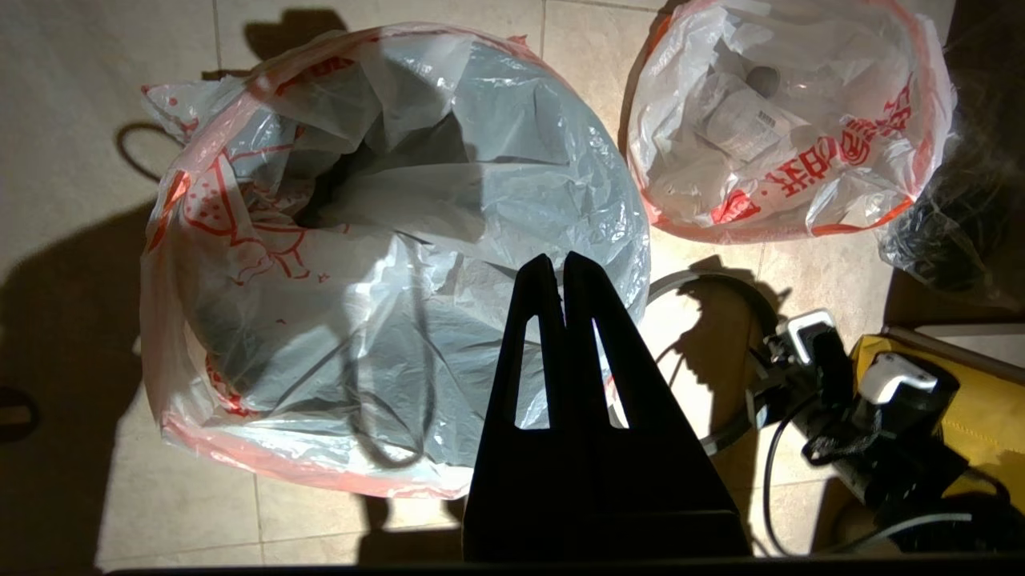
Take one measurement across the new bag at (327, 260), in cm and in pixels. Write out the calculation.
Physical size ≈ 26.3 cm
Edges: (141, 259), (650, 263)
Apparent size = √((650 - 141)² + (263 - 259)²) = 509 px
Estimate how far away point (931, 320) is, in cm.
72.2
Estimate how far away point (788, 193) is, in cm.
39.1
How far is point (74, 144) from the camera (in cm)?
48.7
